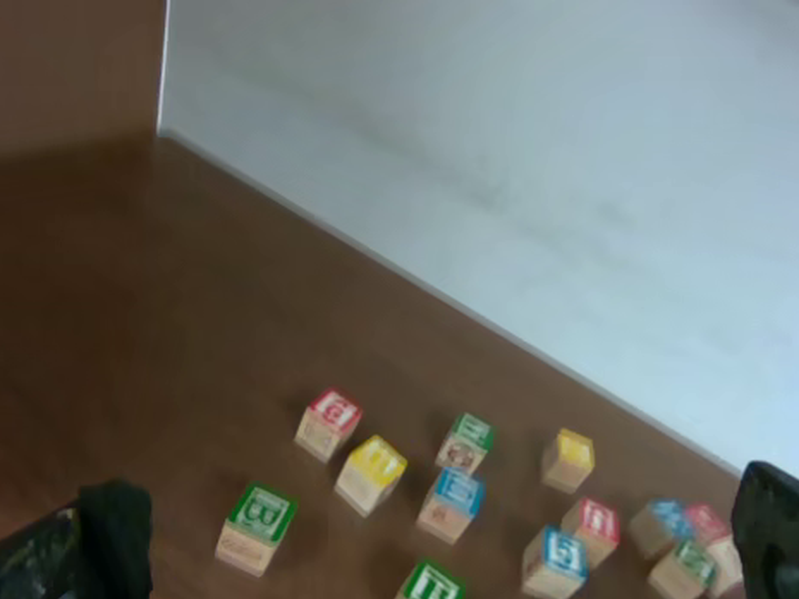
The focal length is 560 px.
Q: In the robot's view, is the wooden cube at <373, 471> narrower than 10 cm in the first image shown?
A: yes
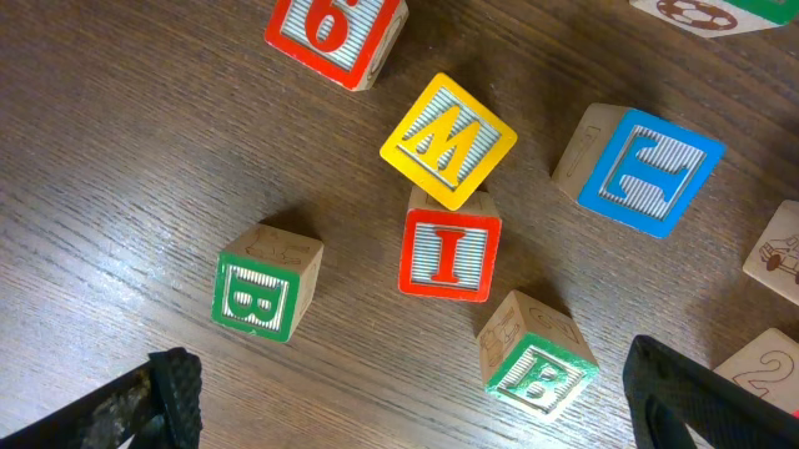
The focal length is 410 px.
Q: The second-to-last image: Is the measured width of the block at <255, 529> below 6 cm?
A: yes
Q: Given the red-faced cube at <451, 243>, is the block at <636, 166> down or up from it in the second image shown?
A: up
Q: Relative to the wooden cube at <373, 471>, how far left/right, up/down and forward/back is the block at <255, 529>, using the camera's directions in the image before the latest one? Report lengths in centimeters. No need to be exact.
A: left: 6 cm, down: 1 cm, back: 6 cm
